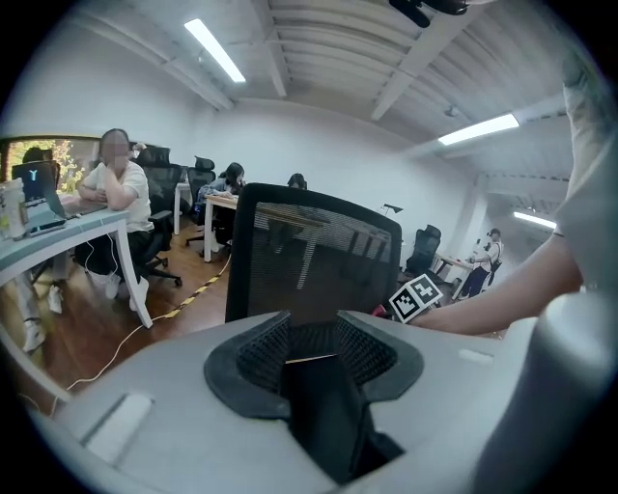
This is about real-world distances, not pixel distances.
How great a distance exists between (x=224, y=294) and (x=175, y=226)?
1.539 meters

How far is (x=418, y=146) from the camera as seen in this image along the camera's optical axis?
2084 mm

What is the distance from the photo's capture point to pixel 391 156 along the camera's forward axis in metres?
2.205

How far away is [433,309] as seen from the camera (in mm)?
220

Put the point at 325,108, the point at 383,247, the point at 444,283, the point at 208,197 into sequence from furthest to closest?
the point at 444,283 → the point at 325,108 → the point at 208,197 → the point at 383,247

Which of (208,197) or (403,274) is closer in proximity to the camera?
(208,197)

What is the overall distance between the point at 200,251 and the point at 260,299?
1796 mm

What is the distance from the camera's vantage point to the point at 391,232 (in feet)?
1.393

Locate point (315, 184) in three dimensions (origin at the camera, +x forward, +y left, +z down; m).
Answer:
(2.439, -0.080, -1.040)

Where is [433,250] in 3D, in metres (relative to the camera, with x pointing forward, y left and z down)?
(1.963, -1.986, 0.102)

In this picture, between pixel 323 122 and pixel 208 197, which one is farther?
pixel 323 122

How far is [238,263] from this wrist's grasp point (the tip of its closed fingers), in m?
0.220

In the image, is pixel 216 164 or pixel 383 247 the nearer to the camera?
pixel 383 247

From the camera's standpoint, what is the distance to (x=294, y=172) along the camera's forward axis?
2388 mm

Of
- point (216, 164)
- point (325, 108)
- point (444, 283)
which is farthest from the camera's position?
point (444, 283)

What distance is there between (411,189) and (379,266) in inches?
111.23

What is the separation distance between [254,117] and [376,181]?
2538 mm

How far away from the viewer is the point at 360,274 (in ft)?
1.292

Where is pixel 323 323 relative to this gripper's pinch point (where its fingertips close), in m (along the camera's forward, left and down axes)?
(0.253, -0.028, 0.161)

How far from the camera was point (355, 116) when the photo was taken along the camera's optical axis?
199.3 cm

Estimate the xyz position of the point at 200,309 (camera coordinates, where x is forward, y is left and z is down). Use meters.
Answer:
(0.892, 0.831, 0.492)

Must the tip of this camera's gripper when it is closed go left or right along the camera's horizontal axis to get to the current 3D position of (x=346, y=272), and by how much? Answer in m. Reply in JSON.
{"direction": "right", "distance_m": 0.087}

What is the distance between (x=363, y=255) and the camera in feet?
1.308

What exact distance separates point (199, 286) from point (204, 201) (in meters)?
0.876

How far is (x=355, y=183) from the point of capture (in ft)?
7.870

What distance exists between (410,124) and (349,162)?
4.948ft

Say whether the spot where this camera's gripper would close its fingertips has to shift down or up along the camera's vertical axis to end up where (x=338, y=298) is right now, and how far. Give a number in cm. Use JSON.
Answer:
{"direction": "down", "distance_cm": 9.3}
